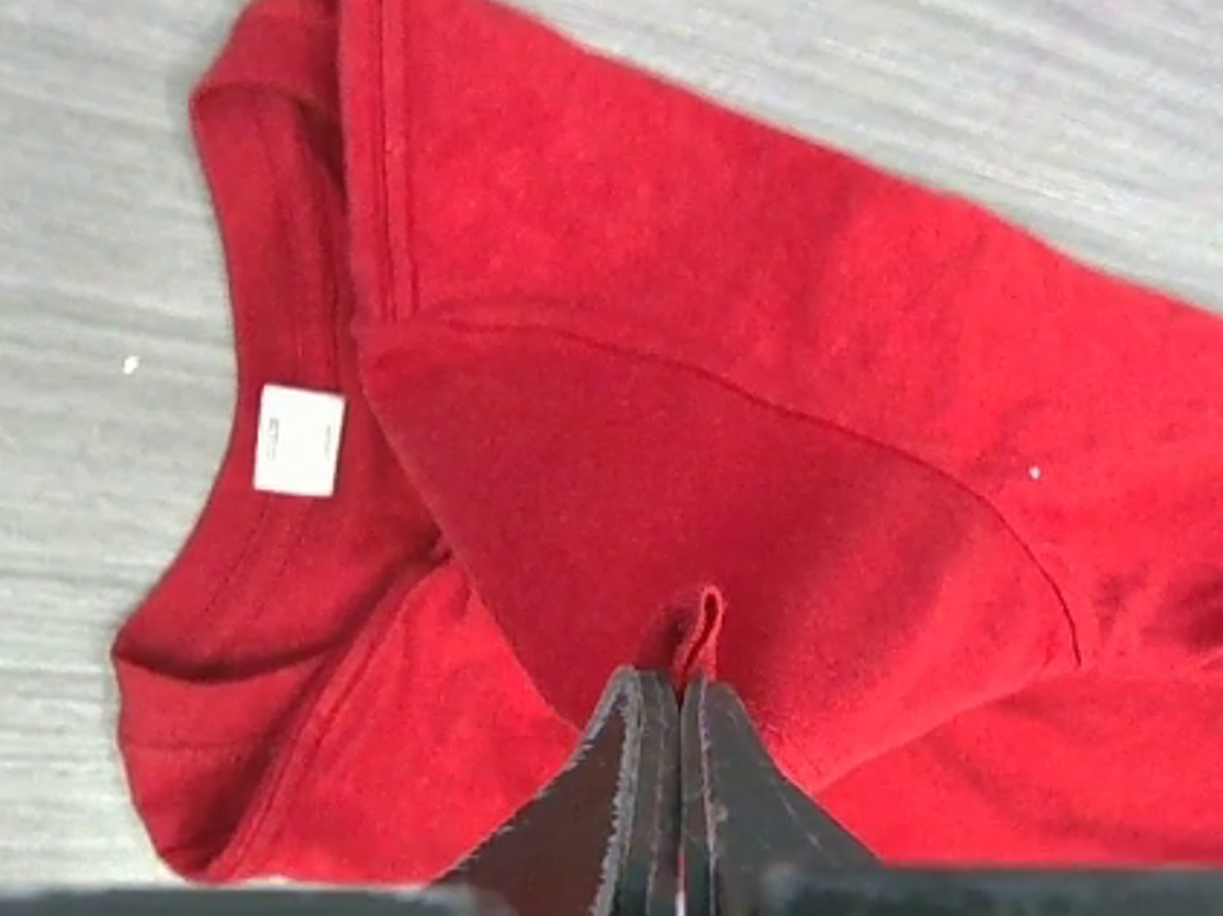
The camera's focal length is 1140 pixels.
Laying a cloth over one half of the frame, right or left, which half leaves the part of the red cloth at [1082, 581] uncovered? Left.
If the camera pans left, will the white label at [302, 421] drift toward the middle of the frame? Yes.
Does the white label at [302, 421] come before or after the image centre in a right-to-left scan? After.
